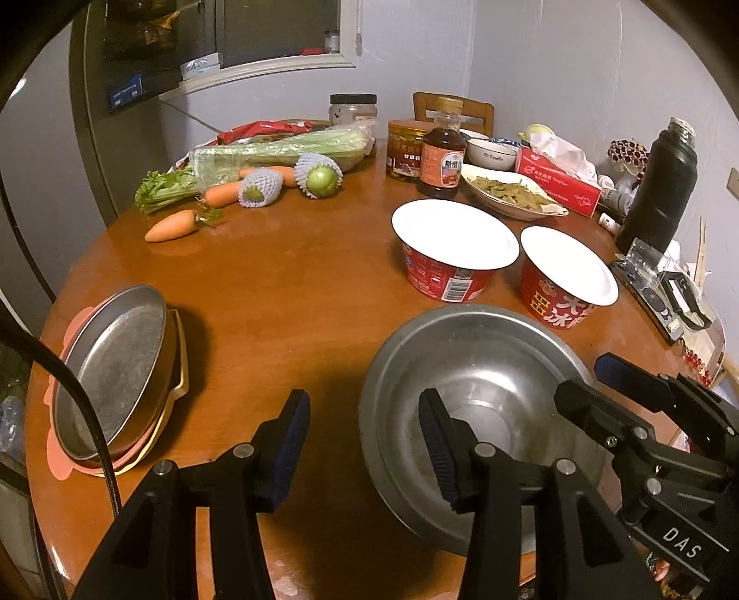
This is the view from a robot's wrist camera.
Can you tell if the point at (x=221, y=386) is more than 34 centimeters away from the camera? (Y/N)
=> N
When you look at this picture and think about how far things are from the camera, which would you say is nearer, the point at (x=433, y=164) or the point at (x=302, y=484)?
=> the point at (x=302, y=484)
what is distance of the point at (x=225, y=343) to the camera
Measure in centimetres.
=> 20 centimeters
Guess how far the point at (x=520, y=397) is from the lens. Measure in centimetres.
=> 17 centimeters
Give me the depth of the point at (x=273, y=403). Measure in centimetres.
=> 17 centimeters
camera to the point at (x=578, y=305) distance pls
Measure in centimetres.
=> 19 centimeters
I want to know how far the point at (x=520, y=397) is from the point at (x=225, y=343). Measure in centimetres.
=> 22 centimeters
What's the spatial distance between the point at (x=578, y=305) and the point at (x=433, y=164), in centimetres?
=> 27 centimeters
